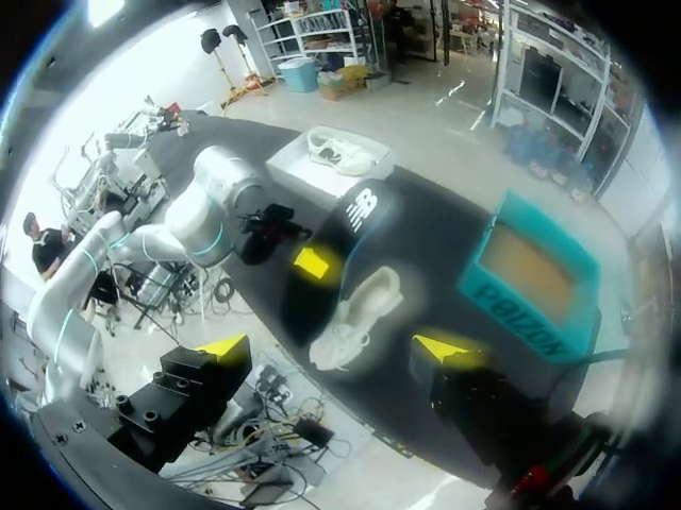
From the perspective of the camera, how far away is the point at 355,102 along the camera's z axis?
2.512 metres

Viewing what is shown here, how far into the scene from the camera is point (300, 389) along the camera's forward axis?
1061mm

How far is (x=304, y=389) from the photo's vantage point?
105.8 centimetres

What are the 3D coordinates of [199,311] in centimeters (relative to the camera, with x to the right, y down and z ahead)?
(-107.6, 43.7, 154.3)

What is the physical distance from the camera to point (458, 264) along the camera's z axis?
554 millimetres

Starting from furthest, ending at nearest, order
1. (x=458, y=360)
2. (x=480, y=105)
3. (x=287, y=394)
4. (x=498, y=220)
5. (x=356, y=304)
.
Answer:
1. (x=480, y=105)
2. (x=287, y=394)
3. (x=498, y=220)
4. (x=356, y=304)
5. (x=458, y=360)

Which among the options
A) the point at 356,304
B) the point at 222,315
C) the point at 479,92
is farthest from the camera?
the point at 479,92

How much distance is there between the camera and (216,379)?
0.068 metres

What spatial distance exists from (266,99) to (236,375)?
14.788ft

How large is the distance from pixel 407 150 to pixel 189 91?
4048mm

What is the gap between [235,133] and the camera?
1195 mm

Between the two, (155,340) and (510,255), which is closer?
(510,255)

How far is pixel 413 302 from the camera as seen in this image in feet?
1.767

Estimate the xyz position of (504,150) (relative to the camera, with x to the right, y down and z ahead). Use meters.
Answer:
(1.844, -1.154, 1.679)

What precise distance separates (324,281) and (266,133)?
1.133 m

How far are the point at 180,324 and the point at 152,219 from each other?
1.859m

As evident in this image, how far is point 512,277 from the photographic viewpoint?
0.488 m

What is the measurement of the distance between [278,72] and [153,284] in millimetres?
4707

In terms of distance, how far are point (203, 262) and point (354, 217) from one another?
1.140 feet

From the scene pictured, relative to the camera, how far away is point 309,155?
0.865 m

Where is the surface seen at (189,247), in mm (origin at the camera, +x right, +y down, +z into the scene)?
(-291, -21, 390)

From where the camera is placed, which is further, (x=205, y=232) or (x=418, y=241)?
(x=418, y=241)
